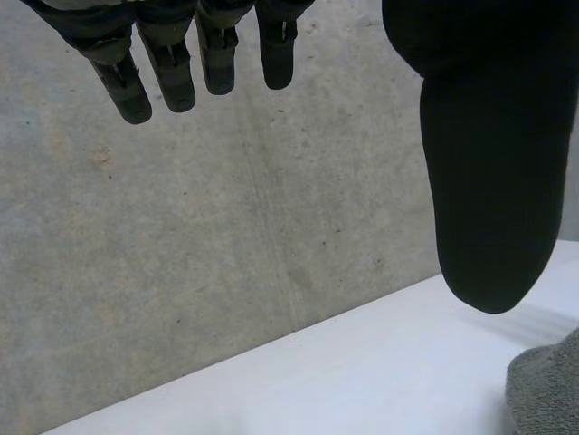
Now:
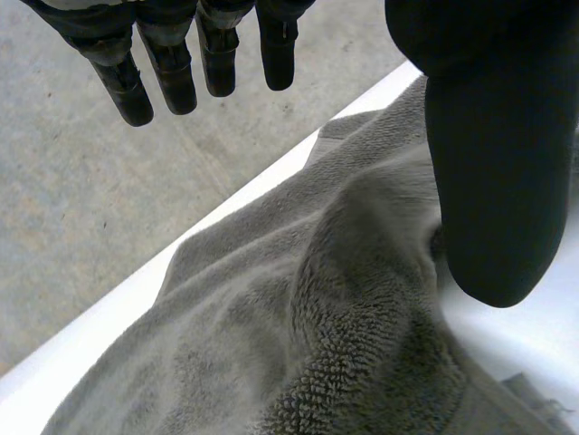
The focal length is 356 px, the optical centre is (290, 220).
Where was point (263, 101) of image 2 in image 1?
[360, 251]
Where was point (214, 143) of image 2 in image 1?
[304, 276]
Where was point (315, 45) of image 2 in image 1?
[422, 214]
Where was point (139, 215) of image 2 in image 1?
[212, 321]
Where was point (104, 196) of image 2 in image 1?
[189, 294]
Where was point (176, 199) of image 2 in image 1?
[250, 317]
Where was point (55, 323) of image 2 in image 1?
[92, 402]
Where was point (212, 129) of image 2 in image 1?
[306, 262]
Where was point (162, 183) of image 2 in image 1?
[244, 298]
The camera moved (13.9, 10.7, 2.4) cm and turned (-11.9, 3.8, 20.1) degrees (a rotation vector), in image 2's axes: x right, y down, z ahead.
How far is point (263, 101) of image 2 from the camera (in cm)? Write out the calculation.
In image 1: (360, 251)
Lens distortion: small
With the camera's turn undone = (360, 251) rotated by (11.9, -3.8, -20.1) degrees = (330, 156)
Disparity in x = 330 - 263 = 67 px
Pixels from centre = 330 - 290 = 40 px
Depth = (focal length * move right - pixels from centre * move ahead) / disparity = (356 * 13.9 - 40 * 2.4) / 67 = (4948.4 - 96) / 67 = 4852.4 / 67 = 72.4 cm
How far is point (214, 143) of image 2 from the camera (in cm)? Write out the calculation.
In image 1: (304, 276)
Lens distortion: small
With the camera's turn undone = (304, 276) rotated by (11.9, -3.8, -20.1) degrees = (286, 199)
Disparity in x = 286 - 214 = 72 px
Pixels from centre = 286 - 290 = -4 px
Depth = (focal length * move right - pixels from centre * move ahead) / disparity = (356 * 13.9 - (-4) * 2.4) / 72 = (4948.4 - (-9.6)) / 72 = 4958 / 72 = 68.9 cm
